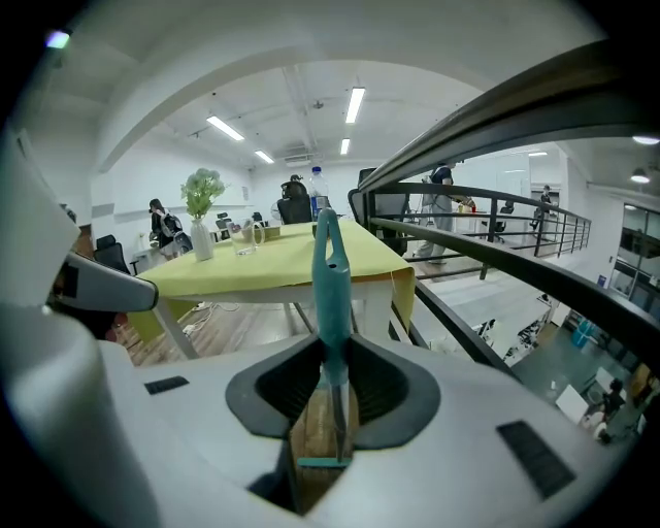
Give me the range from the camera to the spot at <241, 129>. It's 303.9cm away.
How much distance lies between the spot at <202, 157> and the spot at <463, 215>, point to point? Estimated: 567.9cm.
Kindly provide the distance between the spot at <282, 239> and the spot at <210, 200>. Just about 28.5cm.
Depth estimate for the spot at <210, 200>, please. Somewhere near 41.2cm.
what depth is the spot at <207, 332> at Roughly 108.4cm.
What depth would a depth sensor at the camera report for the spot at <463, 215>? Approximately 109.5cm.
